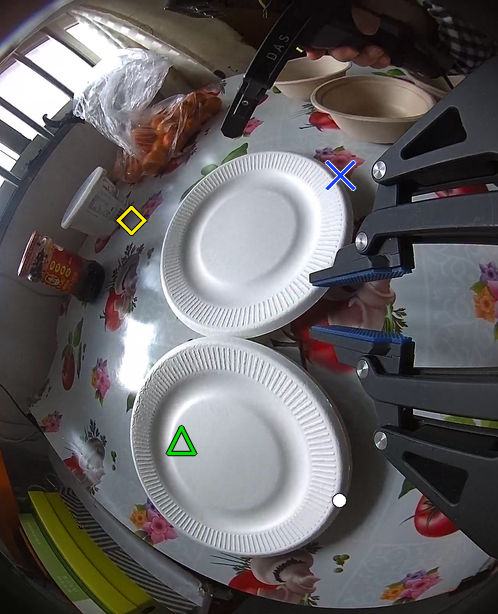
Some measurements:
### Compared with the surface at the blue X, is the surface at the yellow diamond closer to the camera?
no

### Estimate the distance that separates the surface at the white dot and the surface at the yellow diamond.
I get 41.4 cm.

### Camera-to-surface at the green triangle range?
Close to 16.5 cm.

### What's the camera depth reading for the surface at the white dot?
Looks like 9.9 cm.

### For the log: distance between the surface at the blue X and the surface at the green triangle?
That's roughly 26.5 cm.

